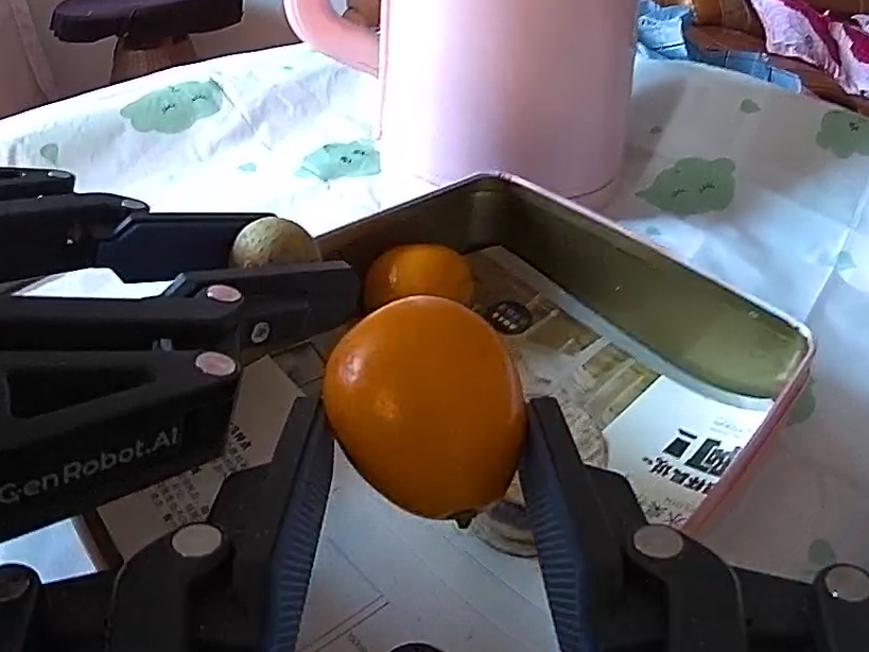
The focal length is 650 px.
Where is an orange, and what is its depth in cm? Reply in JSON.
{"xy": [421, 387], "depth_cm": 10.4}
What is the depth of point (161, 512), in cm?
16.6
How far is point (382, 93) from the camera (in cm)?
34.8
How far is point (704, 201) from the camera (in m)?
0.343
